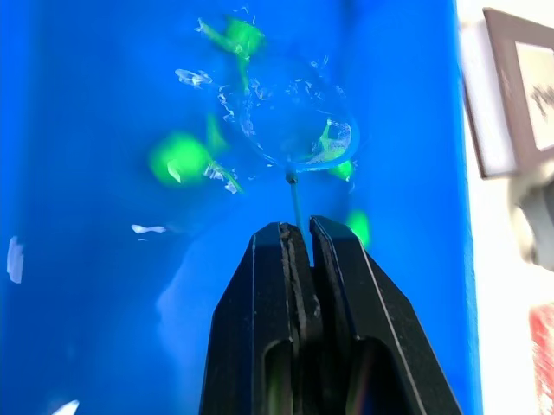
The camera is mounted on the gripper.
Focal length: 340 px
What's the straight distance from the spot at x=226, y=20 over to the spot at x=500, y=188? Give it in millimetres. 262 millimetres
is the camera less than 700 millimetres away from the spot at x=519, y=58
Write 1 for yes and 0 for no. 1
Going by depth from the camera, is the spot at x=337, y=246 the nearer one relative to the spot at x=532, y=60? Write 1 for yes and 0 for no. 1
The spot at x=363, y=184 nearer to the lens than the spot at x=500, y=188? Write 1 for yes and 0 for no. 1
